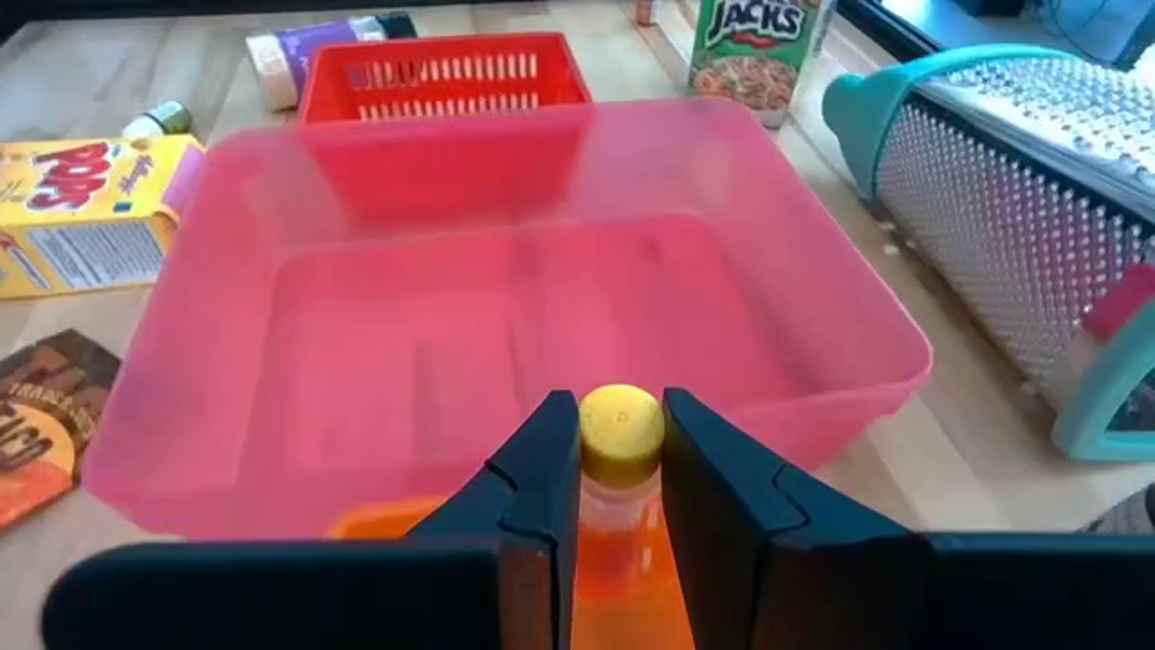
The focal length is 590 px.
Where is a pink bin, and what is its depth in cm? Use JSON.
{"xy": [526, 307], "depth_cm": 28.8}
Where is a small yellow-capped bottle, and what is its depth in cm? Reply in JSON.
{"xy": [623, 434], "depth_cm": 9.5}
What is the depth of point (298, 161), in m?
0.28
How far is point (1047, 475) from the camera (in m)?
0.23
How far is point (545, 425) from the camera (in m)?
0.09
